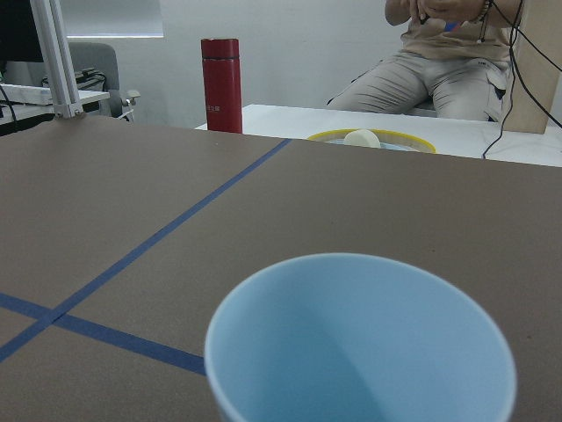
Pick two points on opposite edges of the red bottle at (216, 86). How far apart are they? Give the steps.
Physical span ≈ 6.1 cm
Edge pixels: (204, 87), (239, 85)
Span in pixels = sqrt((239 - 204)^2 + (87 - 85)^2) = 35 px
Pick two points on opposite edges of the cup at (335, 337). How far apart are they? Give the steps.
Physical span ≈ 7.9 cm
Edge pixels: (206, 337), (503, 337)
Span in pixels = 503 - 206 = 297 px
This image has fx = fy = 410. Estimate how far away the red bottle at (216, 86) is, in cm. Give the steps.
Distance = focal length * physical span / span in pixels = 410 * 6.1 / 35 = 71.5 cm
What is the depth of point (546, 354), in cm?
21.4
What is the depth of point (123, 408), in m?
0.188
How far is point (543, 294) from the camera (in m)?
0.257
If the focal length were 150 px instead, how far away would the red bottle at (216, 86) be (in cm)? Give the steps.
Distance = focal length * physical span / span in pixels = 150 * 6.1 / 35 = 26.1 cm
